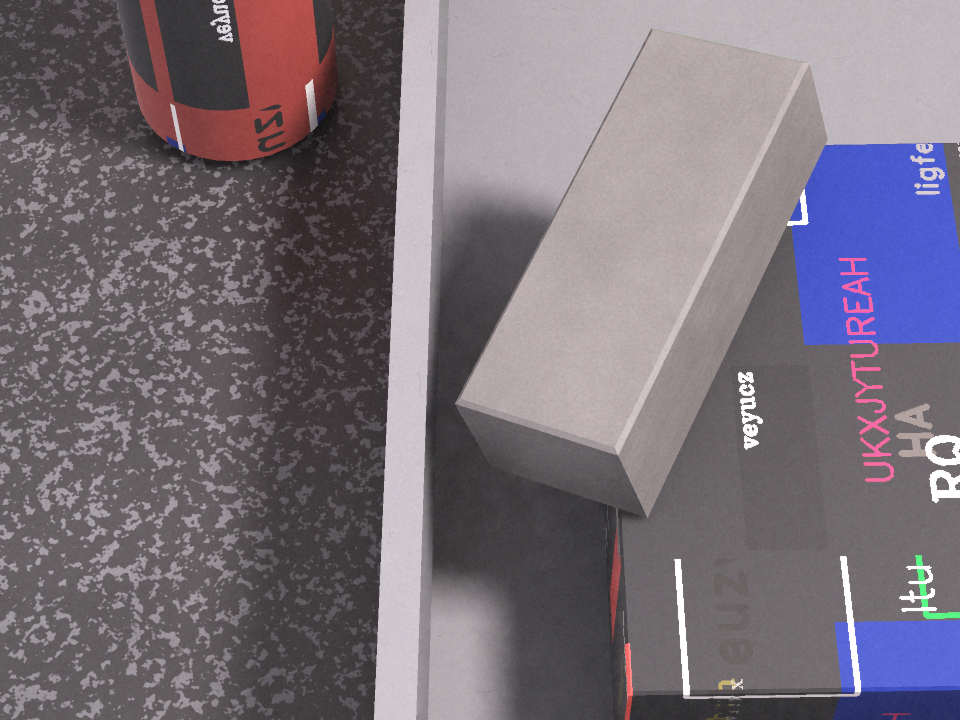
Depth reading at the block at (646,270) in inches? 22.0 inches or so.
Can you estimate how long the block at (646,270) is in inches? It's about 5.0 inches long.
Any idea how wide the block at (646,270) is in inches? Close to 2.2 inches.
